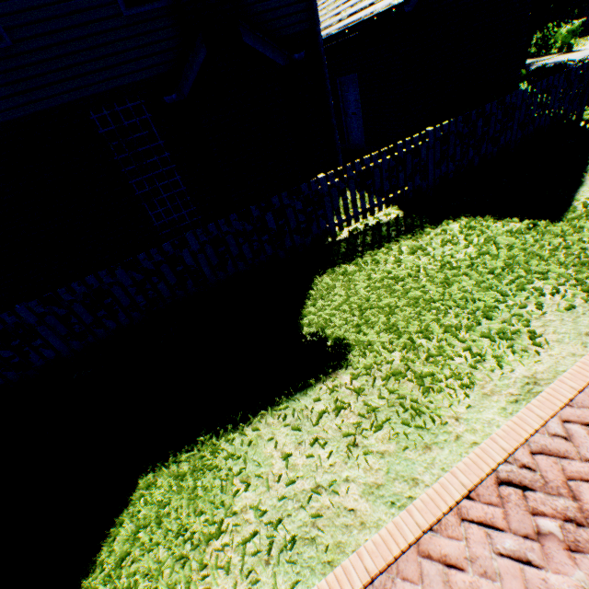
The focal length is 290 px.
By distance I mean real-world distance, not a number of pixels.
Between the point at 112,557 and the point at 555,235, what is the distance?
7060 mm

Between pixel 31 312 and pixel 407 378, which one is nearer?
pixel 407 378

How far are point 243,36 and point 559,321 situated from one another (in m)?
7.32

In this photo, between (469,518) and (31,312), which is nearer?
(469,518)

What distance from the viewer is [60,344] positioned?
4.84 m

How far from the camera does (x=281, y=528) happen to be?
2543 millimetres

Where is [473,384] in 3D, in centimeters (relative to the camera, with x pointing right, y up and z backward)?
(189, -95, -310)

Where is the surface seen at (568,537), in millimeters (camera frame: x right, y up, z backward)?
(1927, -1713, -2072)

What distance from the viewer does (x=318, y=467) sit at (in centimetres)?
286

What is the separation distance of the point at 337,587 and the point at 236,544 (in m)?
0.87

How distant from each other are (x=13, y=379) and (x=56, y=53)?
19.2 feet

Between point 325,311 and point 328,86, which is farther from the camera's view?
point 328,86

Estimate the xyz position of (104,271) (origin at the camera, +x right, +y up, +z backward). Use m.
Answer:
(-2.99, 0.36, -4.64)

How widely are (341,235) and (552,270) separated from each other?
3553 mm

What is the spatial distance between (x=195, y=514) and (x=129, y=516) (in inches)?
27.6

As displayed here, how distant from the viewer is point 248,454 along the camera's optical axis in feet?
10.2

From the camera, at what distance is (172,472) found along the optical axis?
3.08 metres

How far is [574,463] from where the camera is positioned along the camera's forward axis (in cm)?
240

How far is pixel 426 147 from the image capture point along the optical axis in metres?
6.32

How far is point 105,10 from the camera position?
5445 millimetres

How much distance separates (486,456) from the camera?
8.32 ft

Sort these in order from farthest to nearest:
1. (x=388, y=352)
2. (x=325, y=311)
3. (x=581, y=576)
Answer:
1. (x=325, y=311)
2. (x=388, y=352)
3. (x=581, y=576)

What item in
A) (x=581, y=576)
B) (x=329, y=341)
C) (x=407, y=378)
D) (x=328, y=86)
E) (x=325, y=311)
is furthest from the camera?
(x=328, y=86)
